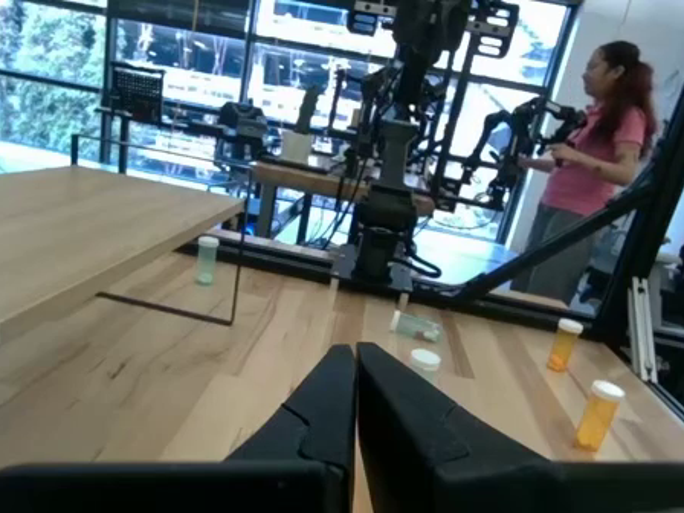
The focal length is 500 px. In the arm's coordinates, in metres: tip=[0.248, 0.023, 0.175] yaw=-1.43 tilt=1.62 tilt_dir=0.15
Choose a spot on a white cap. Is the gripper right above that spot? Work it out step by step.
White cap: at (605, 390)
Going straight down, the gripper lands: below the picture
Gap right in the picture: about 0.286 m
Gap up in the picture: about 0.297 m
Picture right, in the arm's axes = (cos(yaw), sin(yaw)) = (cos(-1.43), sin(-1.43)) = (0.140, -0.990)
Picture up, in the arm's axes = (-sin(yaw), cos(yaw)) = (0.990, 0.140)
Move = gap right * picture right + gap up * picture up = 0.286 * (0.140, -0.990) + 0.297 * (0.990, 0.140) = (0.334, -0.242) m
Goal = tip + move = (0.248, 0.023) + (0.334, -0.242) = (0.582, -0.219) m
Distance to move = sqrt(0.334^2 + (-0.242)^2) = 0.412 m
Lined up (within 0.02 m)? 0.412 >= 0.02, so no
